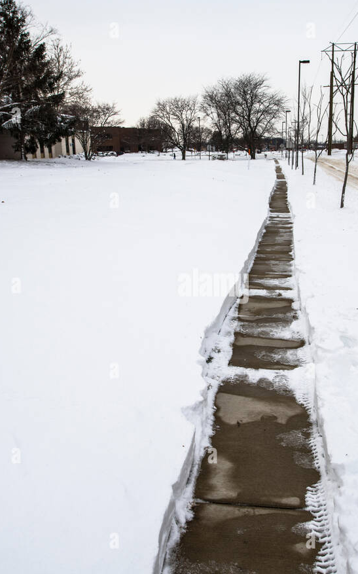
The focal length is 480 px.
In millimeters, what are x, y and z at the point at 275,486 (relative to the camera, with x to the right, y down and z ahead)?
(623, 1282, 2957)

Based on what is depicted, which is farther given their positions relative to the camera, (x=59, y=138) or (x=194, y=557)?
(x=59, y=138)

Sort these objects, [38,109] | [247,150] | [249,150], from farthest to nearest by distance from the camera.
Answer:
[247,150]
[249,150]
[38,109]

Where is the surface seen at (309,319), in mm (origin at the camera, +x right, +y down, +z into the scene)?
(1506, 379, 5372)

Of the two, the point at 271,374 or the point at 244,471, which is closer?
the point at 244,471

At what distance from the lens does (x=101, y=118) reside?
167 feet

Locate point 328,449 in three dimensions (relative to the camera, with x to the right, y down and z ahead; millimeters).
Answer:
(1017, 1105, 3111)

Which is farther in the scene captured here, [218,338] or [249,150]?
[249,150]

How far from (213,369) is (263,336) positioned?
3.43ft

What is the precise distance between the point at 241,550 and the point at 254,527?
18 centimetres

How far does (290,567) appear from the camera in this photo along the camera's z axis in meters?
2.36

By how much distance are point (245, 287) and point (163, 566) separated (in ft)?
17.1

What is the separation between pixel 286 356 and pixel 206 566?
8.81 ft

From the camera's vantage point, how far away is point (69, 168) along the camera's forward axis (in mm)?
32433

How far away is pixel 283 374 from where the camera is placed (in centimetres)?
440

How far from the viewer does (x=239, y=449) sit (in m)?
3.34

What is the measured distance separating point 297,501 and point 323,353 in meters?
1.97

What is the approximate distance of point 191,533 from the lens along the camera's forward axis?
2627 mm

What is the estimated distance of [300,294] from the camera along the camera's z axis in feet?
21.7

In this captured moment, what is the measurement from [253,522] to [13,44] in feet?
133

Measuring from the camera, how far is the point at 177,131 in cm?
6632

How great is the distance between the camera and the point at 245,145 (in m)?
74.3

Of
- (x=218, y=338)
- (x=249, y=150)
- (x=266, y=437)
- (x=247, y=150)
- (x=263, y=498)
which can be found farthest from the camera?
(x=247, y=150)
